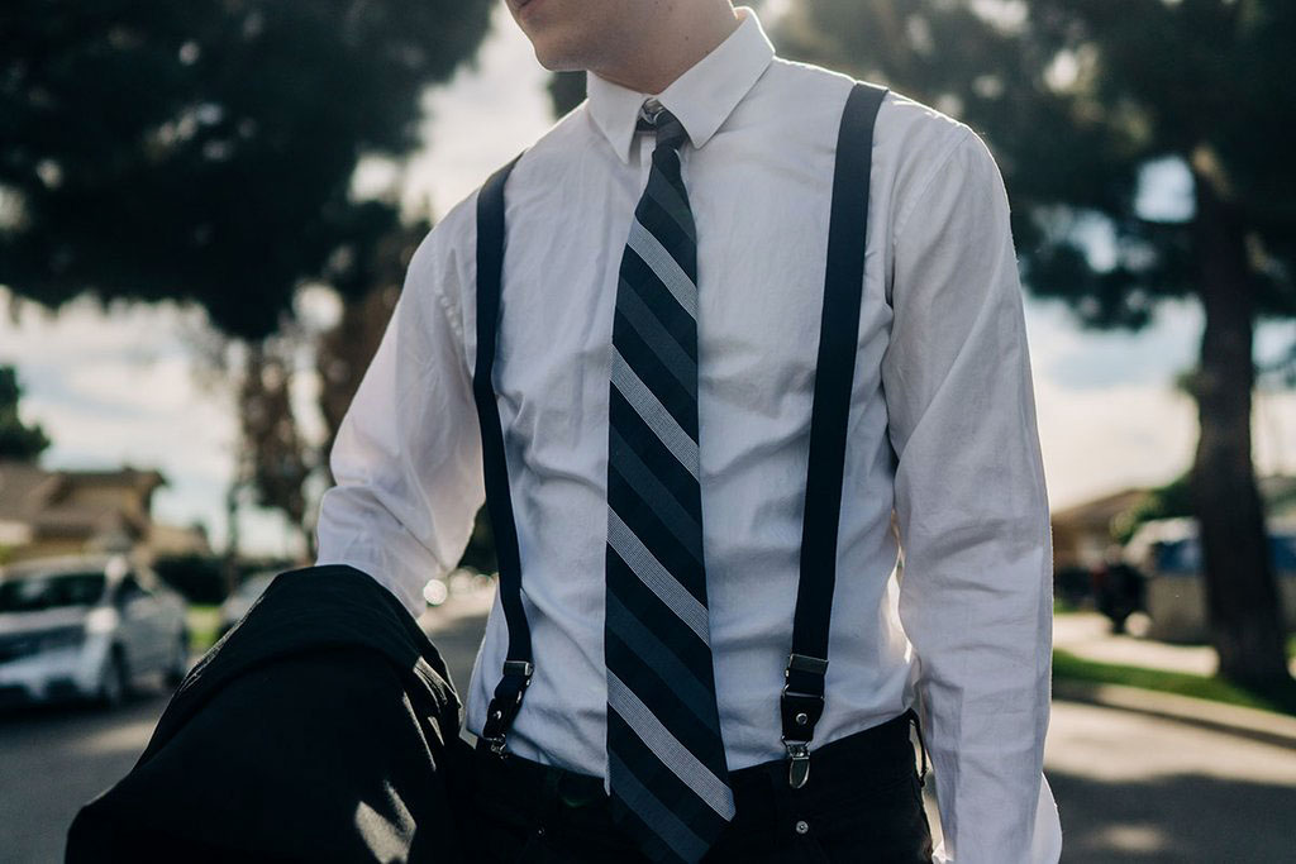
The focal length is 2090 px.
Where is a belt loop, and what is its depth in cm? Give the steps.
Pixel: (919, 744)
Opposite edges: (911, 706), (925, 786)
Apparent size = √((925 − 911)² + (786 − 706)²) = 81 px
True size ≈ 6.0 cm
Distance = focal length × true size ÷ apparent size = 2090 × 6.0 ÷ 81 = 154.8 cm
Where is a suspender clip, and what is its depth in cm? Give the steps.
Pixel: (801, 711)
Opposite edges: (795, 788), (806, 654)
Apparent size = √((806 − 795)² + (788 − 654)²) = 134 px
True size ≈ 9.5 cm
Distance = focal length × true size ÷ apparent size = 2090 × 9.5 ÷ 134 = 148.2 cm
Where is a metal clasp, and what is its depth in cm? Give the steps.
Pixel: (505, 703)
Opposite edges: (490, 750), (522, 660)
Apparent size = √((522 − 490)² + (750 − 660)²) = 96 px
True size ≈ 7.1 cm
Distance = focal length × true size ÷ apparent size = 2090 × 7.1 ÷ 96 = 154.6 cm
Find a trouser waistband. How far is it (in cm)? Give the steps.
Pixel: (760, 777)
Opposite edges: (480, 769), (923, 754)
Apparent size = √((923 − 480)² + (769 − 754)²) = 443 px
True size ≈ 32.0 cm
Distance = focal length × true size ÷ apparent size = 2090 × 32.0 ÷ 443 = 151.0 cm
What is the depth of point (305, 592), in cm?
153.4
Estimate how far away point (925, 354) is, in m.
1.54
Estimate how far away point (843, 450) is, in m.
1.51
